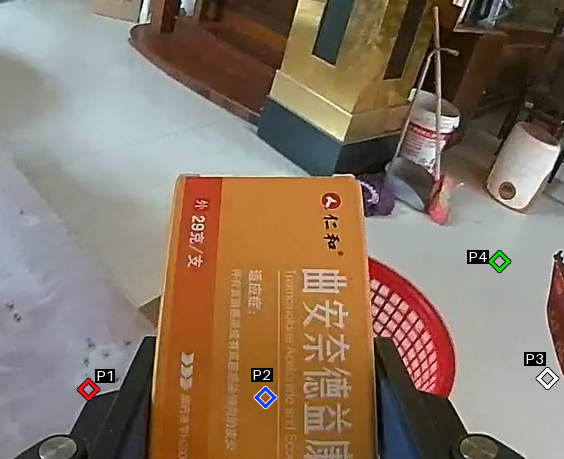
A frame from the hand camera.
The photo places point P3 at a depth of 1.58 metres.
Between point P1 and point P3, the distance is 1.71 metres.
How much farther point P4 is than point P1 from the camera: 1.75 metres.
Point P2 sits 0.09 metres from the camera.
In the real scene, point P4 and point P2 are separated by 2.20 metres, point to point.
